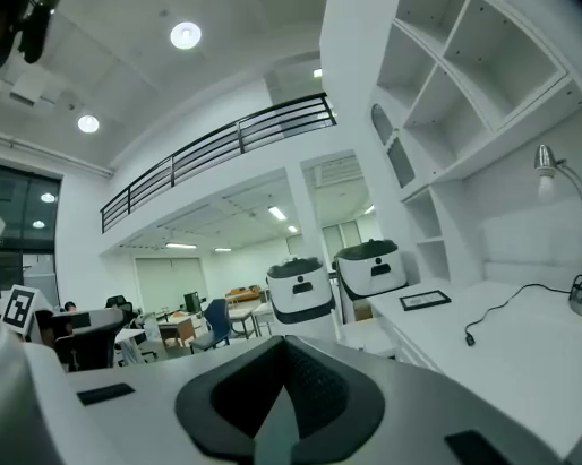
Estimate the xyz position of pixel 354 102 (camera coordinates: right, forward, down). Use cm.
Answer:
(65.7, 151.5, -135.1)

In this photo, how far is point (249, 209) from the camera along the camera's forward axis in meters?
3.719

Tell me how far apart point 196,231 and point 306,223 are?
3.595 meters

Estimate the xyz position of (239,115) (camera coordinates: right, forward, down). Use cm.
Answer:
(-92.1, 281.4, -218.0)

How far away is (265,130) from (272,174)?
0.864m

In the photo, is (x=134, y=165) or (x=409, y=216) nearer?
(x=409, y=216)

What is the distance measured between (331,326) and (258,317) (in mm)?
1266

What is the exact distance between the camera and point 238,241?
235.19 inches

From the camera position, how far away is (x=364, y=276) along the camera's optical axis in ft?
4.009

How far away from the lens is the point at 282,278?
1294mm

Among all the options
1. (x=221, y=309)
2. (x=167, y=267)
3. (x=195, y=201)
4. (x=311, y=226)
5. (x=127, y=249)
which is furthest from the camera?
(x=167, y=267)

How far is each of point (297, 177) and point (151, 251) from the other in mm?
5431

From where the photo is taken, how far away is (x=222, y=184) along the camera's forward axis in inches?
92.61

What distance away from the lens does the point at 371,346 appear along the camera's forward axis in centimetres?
72.2

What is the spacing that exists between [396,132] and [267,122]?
7.930 ft

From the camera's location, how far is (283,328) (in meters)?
1.220

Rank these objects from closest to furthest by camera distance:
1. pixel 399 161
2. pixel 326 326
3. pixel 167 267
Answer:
pixel 399 161 < pixel 326 326 < pixel 167 267

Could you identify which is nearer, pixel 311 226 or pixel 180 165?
pixel 311 226

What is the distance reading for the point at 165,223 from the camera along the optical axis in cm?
332.0

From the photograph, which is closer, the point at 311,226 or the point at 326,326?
the point at 326,326

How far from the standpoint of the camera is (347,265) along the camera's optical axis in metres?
1.332

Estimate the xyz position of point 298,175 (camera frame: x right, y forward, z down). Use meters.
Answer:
(0.097, 2.186, -0.736)

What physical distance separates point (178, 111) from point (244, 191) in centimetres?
255.7
